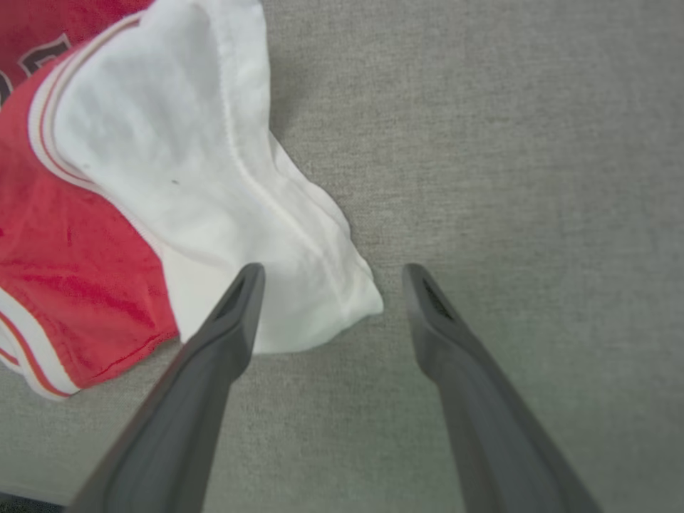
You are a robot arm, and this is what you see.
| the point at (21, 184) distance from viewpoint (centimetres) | 13.5 |
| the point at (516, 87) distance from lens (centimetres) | 13.8 |
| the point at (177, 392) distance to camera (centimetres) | 6.5 |
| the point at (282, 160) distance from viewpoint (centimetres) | 14.1 |
